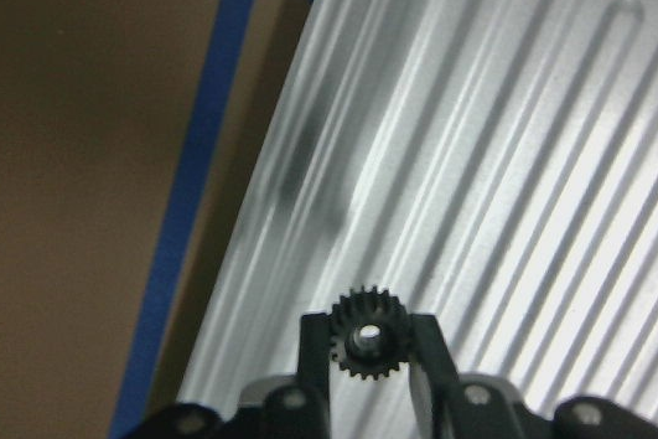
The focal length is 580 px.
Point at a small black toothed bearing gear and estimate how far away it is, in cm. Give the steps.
Location: (368, 320)
Edge pixels: (369, 290), (369, 376)
Span in the image = 376 - 290 = 86 px
True span ≈ 2.0 cm
Distance from the camera = focal length * true span / span in the image = 580 * 2.0 / 86 = 13.5 cm
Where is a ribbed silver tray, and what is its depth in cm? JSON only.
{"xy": [490, 149], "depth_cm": 18.2}
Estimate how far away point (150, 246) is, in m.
0.189
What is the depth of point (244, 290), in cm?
19.1
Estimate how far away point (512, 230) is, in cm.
18.8
